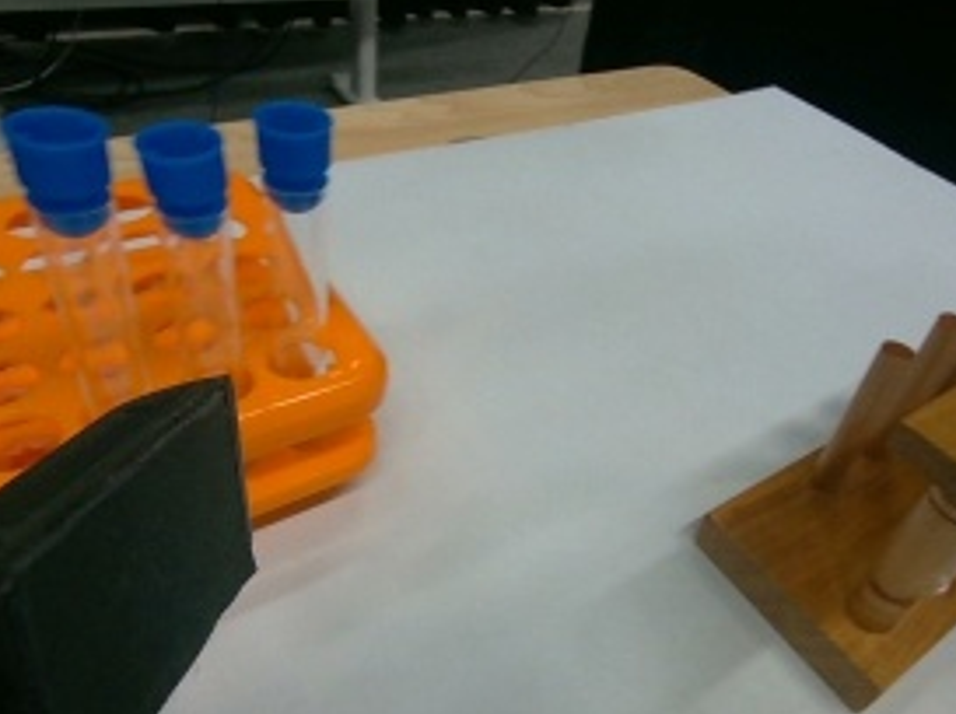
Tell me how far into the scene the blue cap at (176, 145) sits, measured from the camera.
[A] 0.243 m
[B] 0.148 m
B
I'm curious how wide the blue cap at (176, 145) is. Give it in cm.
1.4 cm.
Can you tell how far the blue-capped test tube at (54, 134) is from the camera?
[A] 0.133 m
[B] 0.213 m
A
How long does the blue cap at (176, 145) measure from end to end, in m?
0.023 m.
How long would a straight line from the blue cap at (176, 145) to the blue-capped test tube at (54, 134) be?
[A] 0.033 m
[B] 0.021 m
B
